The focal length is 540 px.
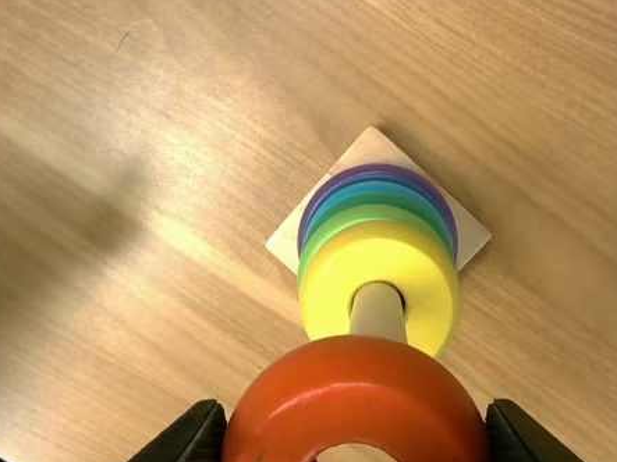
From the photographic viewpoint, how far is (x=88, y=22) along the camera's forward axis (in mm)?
300

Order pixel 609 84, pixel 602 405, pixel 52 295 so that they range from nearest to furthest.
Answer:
1. pixel 609 84
2. pixel 602 405
3. pixel 52 295

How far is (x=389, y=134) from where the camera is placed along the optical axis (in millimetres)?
286

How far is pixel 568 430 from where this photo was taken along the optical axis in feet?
0.967

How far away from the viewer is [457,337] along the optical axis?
0.971 feet

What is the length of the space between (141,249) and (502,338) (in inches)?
8.20

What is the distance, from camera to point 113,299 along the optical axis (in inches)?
12.58

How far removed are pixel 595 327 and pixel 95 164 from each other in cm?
29.1

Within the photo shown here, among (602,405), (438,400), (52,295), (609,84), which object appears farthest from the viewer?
(52,295)

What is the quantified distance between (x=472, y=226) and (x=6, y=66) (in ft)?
0.874

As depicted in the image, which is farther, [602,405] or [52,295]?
[52,295]

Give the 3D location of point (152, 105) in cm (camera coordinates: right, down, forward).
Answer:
(-8.4, -6.9, 30.1)

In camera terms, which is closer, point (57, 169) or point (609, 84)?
point (609, 84)

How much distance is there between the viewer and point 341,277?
0.163 metres

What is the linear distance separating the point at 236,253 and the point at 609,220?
0.670 feet

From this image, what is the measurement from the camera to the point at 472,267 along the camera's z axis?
29.0 centimetres

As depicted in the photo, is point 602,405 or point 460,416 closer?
point 460,416

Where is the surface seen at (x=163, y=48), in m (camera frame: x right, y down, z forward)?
(-0.077, -0.098, 0.296)

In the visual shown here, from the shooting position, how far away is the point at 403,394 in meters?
0.078

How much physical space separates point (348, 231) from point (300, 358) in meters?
0.086

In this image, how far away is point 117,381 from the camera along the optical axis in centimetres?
32.6

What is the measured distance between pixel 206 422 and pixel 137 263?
0.244 m

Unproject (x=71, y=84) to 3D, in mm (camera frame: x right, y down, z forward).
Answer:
(-129, -80, 306)
